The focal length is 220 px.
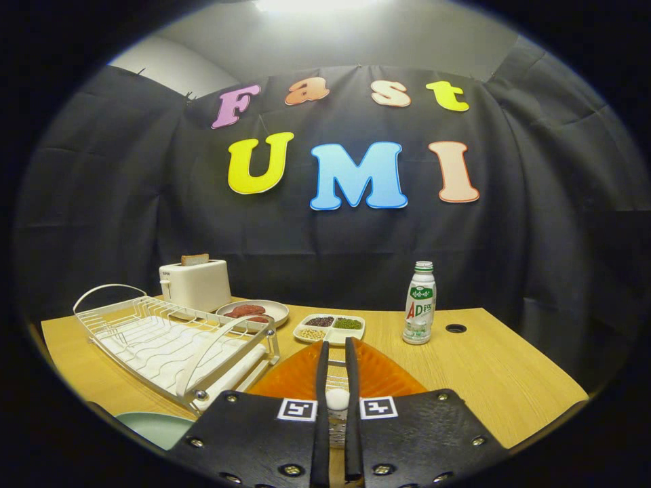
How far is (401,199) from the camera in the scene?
737 millimetres

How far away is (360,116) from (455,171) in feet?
1.495

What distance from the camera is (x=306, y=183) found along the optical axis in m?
0.798

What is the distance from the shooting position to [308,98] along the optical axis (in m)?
0.808

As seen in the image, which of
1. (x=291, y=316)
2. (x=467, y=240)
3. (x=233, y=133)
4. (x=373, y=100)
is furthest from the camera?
(x=233, y=133)

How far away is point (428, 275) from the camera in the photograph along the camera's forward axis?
0.393 m

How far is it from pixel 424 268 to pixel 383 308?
1.339 ft

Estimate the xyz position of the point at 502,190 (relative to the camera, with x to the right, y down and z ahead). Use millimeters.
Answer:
(681, -249, 636)

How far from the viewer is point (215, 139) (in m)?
0.877

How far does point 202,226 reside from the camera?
86.9 cm

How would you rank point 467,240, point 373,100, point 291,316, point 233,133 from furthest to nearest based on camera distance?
point 233,133
point 373,100
point 467,240
point 291,316

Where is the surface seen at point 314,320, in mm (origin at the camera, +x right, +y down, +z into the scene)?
(-30, 230, 555)

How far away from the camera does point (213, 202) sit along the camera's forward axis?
86.3 centimetres

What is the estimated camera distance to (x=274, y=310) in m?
0.616

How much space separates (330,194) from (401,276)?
1.374 ft

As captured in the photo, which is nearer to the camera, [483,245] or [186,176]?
[483,245]

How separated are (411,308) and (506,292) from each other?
562 mm

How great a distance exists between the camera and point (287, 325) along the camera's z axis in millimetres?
533

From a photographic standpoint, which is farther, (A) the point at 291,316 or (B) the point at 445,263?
(B) the point at 445,263

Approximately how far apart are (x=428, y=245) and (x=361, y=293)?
0.308m

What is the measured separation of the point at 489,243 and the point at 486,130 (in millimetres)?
579

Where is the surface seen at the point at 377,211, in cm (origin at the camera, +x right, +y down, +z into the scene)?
(18.0, -13.0, 75.4)

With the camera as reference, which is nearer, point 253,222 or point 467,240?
point 467,240
